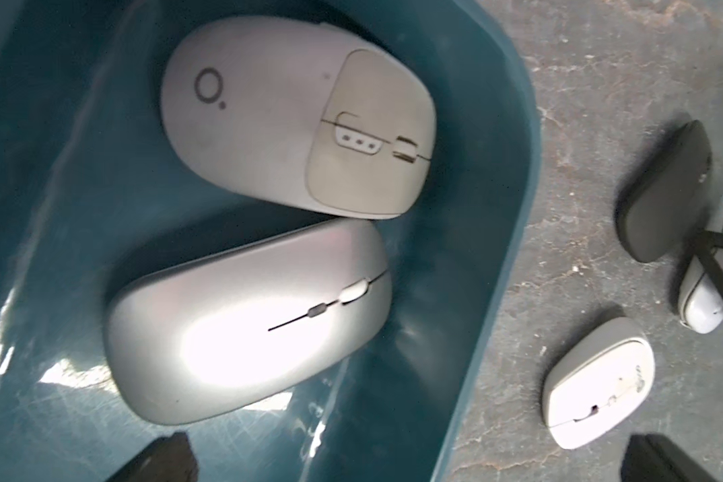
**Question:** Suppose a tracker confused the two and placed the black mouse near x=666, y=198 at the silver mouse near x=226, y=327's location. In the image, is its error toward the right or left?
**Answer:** left

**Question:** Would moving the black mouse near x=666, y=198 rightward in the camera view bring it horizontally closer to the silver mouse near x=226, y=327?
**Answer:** no

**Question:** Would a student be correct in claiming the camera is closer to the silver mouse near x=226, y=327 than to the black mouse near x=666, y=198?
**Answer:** yes

